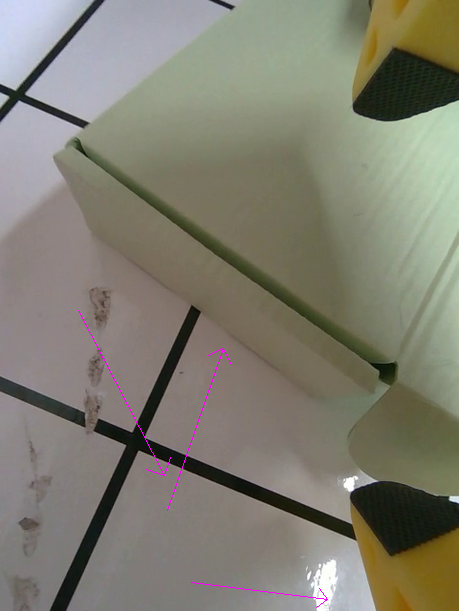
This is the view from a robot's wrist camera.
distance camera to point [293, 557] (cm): 11
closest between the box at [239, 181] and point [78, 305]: box at [239, 181]
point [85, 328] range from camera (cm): 12
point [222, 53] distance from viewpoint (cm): 12
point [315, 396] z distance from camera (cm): 13
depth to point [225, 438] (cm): 12
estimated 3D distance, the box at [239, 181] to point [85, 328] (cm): 7
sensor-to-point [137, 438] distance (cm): 12
